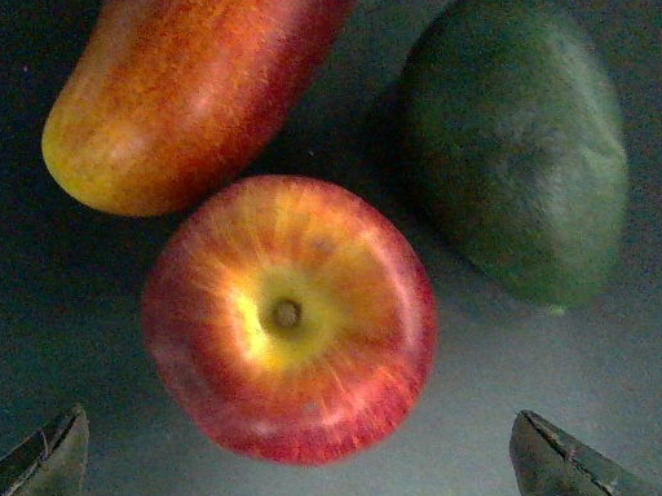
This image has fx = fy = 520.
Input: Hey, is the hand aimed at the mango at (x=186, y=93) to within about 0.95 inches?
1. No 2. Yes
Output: 1
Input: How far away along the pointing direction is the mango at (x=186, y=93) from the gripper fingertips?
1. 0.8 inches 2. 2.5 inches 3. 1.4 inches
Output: 2
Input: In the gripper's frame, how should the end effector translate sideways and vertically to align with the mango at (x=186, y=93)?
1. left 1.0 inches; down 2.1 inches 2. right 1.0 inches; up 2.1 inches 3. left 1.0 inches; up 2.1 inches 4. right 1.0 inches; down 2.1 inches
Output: 3
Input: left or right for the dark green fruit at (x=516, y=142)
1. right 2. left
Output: 1
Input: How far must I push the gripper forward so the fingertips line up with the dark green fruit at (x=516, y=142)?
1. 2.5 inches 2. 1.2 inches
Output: 1
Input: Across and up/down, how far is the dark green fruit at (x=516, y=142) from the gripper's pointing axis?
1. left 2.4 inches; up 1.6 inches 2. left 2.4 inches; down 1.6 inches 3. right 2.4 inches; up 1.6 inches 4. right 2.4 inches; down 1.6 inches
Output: 3
